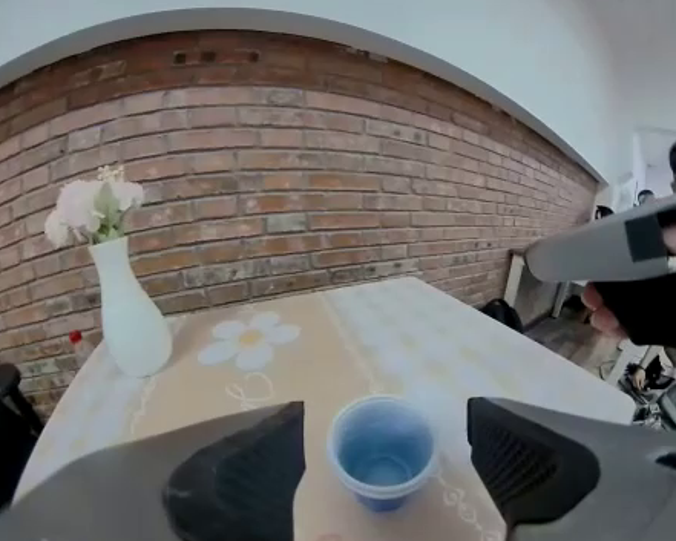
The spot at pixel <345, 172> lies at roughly 69cm from the camera.
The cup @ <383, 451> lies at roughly 17cm from the camera.
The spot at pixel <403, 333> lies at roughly 39cm from the camera.
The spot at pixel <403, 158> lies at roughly 74cm from the camera.
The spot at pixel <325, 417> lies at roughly 24cm from the camera.
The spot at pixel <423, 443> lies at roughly 13cm from the camera.
